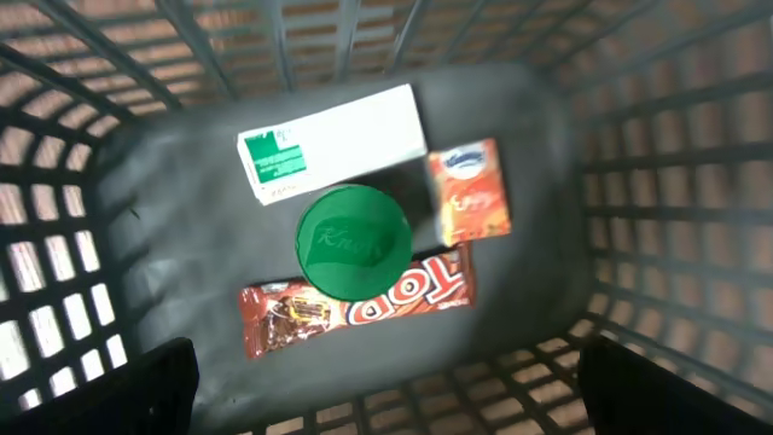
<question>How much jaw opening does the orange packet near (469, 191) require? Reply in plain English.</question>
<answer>roughly 0.052 meters</answer>
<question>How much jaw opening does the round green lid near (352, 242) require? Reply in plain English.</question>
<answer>roughly 0.063 meters</answer>
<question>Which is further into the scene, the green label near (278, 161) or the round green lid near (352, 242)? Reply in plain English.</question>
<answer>The green label, it's more distant.</answer>
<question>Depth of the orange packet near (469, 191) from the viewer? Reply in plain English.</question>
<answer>It's 0.286 meters away.</answer>
